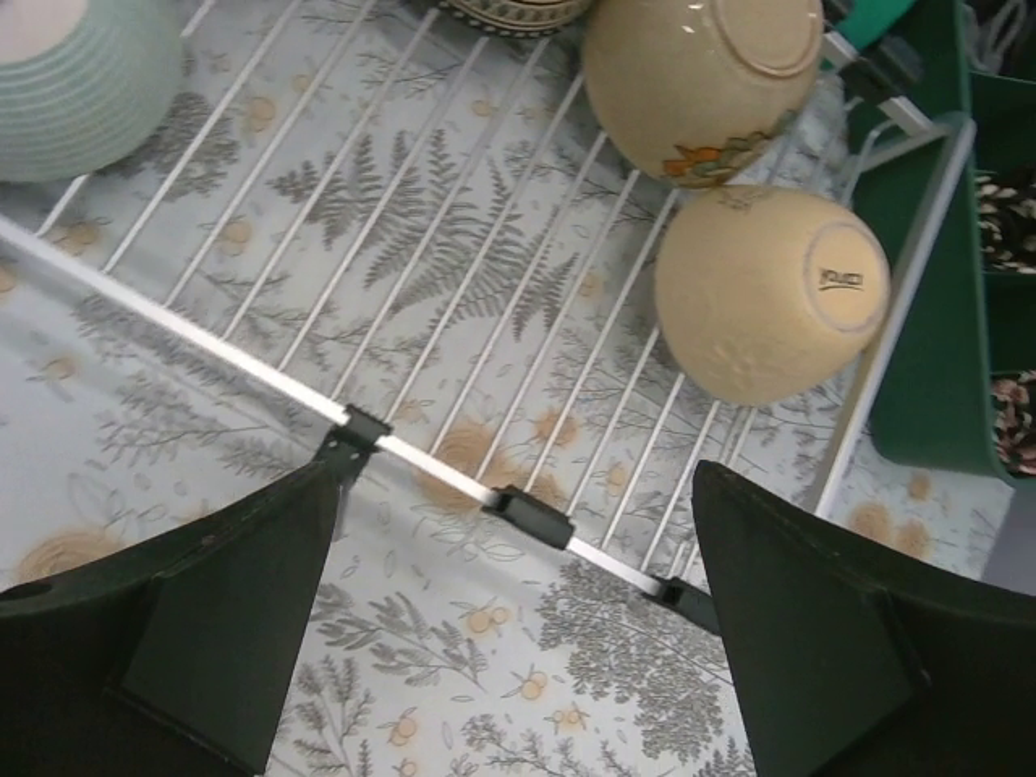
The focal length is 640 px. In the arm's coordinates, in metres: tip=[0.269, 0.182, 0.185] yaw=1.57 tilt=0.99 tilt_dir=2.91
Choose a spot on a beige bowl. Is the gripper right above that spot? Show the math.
Beige bowl: pixel (771, 279)
Spot straight below the gripper: (426, 465)
Offset right in the image ≈ 0.140 m
Offset up in the image ≈ 0.078 m
Image right, in the arm's axes = (cos(yaw), sin(yaw)) = (cos(1.57), sin(1.57)) = (0.001, 1.000)
Image up, in the arm's axes = (-sin(yaw), cos(yaw)) = (-1.000, 0.001)
Move = offset right × image right + offset up × image up = 0.140 × (0.001, 1.000) + 0.078 × (-1.000, 0.001) = (-0.078, 0.140) m
Goal = tip + move = (0.269, 0.182) + (-0.078, 0.140) = (0.191, 0.322) m
Length of the move = √((-0.078)² + 0.140²) = 0.160 m
Lined up (within 0.02 m)? 0.160 ≥ 0.02, so no
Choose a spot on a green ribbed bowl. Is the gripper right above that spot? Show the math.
Green ribbed bowl: pixel (84, 101)
Spot straight below the gripper: (426, 465)
Offset right in the image ≈ -0.117 m
Offset up in the image ≈ 0.119 m
Image right, in the arm's axes = (cos(yaw), sin(yaw)) = (cos(1.57), sin(1.57)) = (0.001, 1.000)
Image up, in the arm's axes = (-sin(yaw), cos(yaw)) = (-1.000, 0.001)
Move = offset right × image right + offset up × image up = -0.117 × (0.001, 1.000) + 0.119 × (-1.000, 0.001) = (-0.119, -0.117) m
Goal = tip + move = (0.269, 0.182) + (-0.119, -0.117) = (0.150, 0.065) m
Length of the move = √((-0.119)² + (-0.117)²) = 0.167 m
Lined up (within 0.02 m)? 0.167 ≥ 0.02, so no
